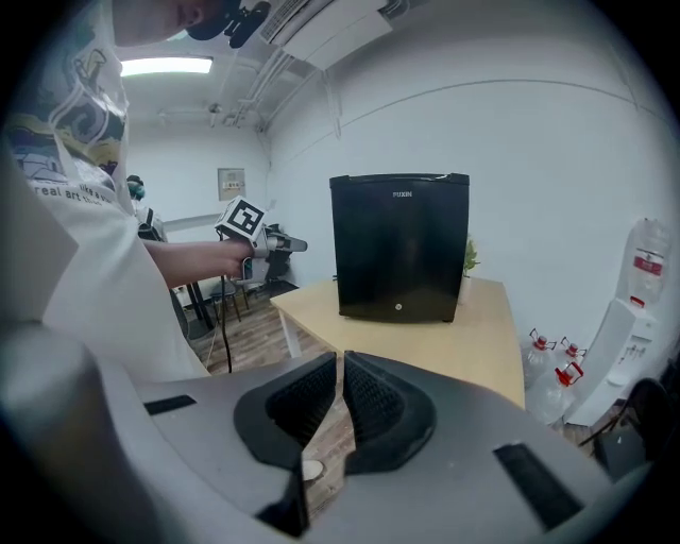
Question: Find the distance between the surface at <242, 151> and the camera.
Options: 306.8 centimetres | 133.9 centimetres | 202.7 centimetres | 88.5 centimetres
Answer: 202.7 centimetres

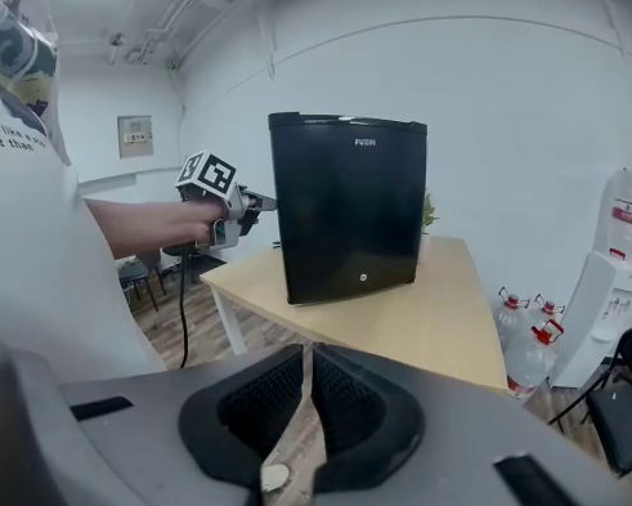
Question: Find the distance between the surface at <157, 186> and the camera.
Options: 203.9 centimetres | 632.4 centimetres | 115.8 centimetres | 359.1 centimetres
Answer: 203.9 centimetres

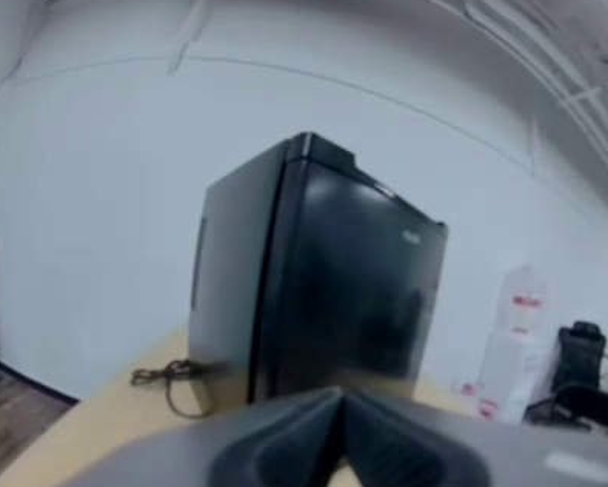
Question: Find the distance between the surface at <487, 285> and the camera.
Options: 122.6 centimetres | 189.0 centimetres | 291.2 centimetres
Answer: 122.6 centimetres

